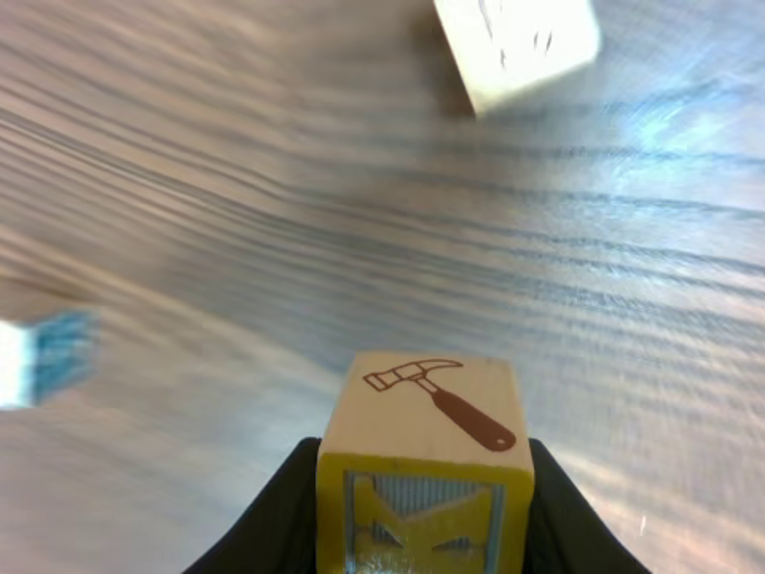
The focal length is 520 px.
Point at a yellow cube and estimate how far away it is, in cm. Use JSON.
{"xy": [426, 464], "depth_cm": 7.2}
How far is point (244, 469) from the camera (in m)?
0.20
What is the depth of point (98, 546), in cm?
21.8
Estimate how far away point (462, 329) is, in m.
0.17
